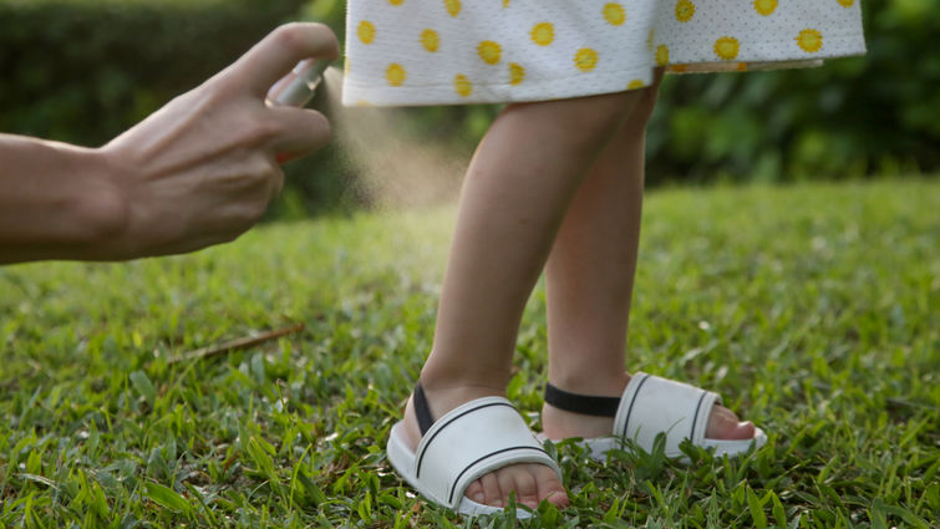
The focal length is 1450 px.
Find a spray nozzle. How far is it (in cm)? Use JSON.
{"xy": [298, 84], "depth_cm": 76.5}
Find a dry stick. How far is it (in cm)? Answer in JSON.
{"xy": [238, 344], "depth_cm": 117.1}
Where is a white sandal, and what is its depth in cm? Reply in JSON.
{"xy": [653, 417], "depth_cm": 95.8}
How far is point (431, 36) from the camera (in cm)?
83.9
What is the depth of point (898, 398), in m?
1.068
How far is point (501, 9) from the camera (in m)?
0.826
